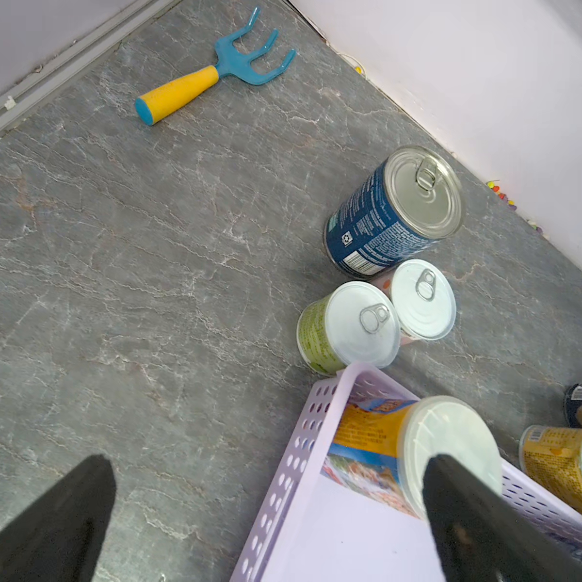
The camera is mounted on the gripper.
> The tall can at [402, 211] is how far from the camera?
I'd say 27.0 cm.
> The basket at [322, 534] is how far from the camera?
I'd say 28.7 cm.
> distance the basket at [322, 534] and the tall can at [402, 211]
About 27.0 cm, straight-line.
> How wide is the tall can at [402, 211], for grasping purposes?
Maybe 7.7 cm.
